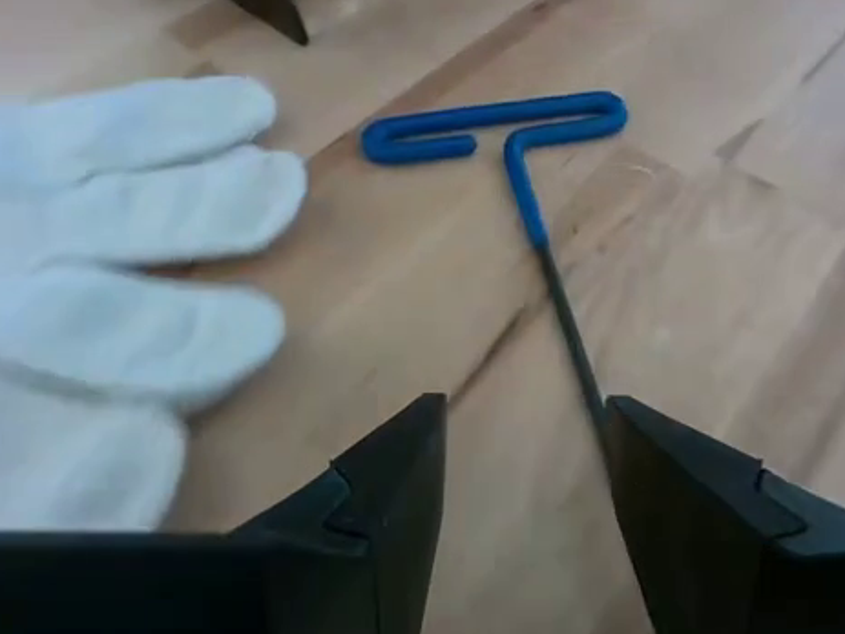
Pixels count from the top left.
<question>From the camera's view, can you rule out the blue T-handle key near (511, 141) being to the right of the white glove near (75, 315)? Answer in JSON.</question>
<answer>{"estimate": "no"}</answer>
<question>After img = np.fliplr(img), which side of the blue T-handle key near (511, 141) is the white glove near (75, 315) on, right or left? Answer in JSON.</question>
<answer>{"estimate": "right"}</answer>
